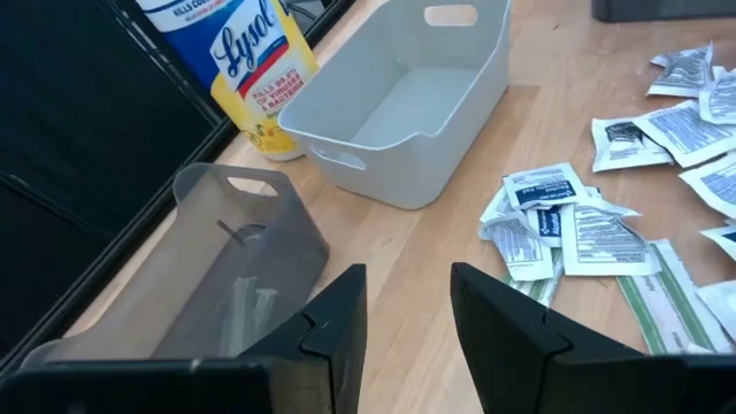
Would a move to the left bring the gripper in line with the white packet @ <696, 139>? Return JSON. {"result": false}
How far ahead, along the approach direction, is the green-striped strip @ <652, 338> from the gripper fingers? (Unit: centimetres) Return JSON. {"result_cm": 6.5}
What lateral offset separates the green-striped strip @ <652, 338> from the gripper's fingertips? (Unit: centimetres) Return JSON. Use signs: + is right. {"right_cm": 14.0}
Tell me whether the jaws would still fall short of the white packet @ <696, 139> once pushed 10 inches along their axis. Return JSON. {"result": false}
